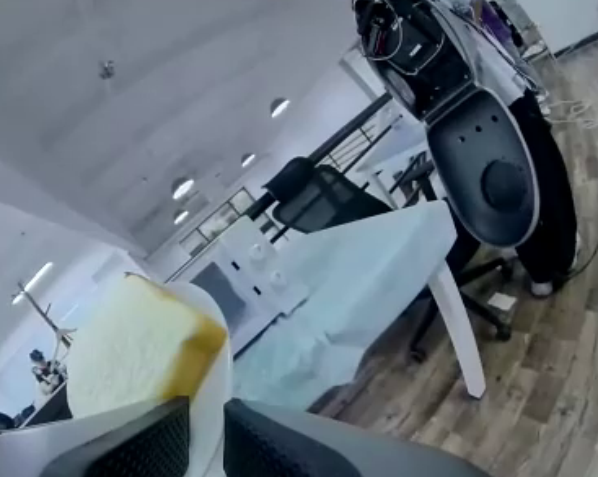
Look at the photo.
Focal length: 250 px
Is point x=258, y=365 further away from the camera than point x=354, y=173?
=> no
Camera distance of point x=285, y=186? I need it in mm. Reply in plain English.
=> Roughly 1348 mm.
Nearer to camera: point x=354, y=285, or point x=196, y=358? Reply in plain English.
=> That would be point x=196, y=358.
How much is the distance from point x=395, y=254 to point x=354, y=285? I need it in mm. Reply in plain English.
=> Around 109 mm.
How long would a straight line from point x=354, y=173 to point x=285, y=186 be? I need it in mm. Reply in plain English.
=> approx 524 mm
